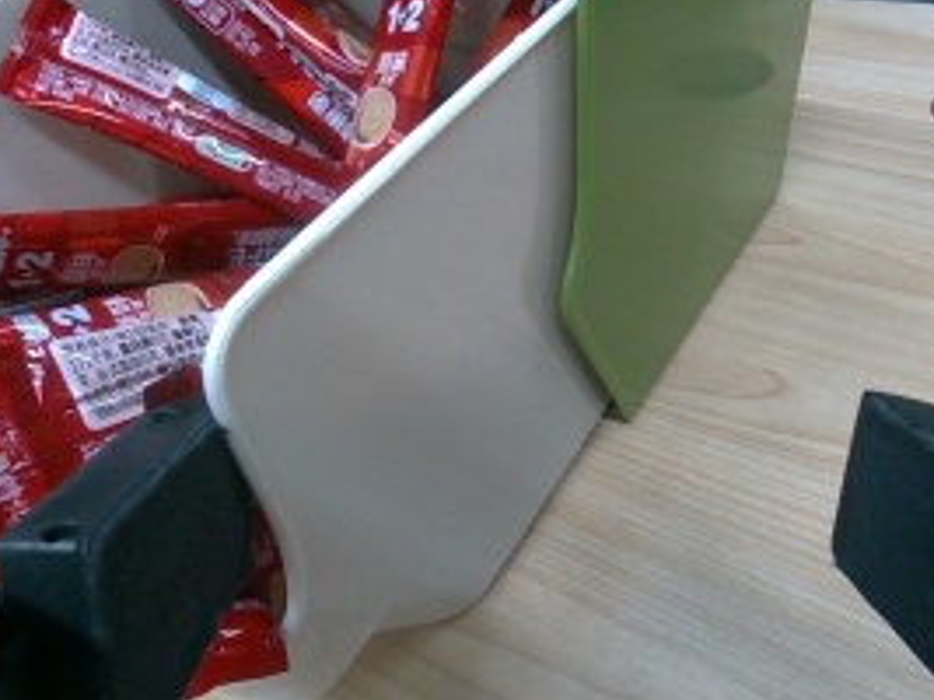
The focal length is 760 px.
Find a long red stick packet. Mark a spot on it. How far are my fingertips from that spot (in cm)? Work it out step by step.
Where the fingertips would meet: pixel (527, 457), depth ≈ 11.2 cm
Long red stick packet: pixel (131, 246), depth ≈ 16.8 cm
Forward = object depth - fingertip depth = 16.8 - 11.2 = 5.6 cm
Right of the fingertips ≈ -8.3 cm
Down from the fingertips ≈ -4.3 cm
Straight-line distance = sqrt(forward^2 + right^2 + down^2) = sqrt(5.6^2 + (-8.3)^2 + (-4.3)^2) = 10.9 cm
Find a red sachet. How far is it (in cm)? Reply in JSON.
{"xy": [281, 26], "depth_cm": 18.9}
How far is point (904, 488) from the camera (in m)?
0.086
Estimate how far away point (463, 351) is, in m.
0.132
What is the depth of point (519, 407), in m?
0.165
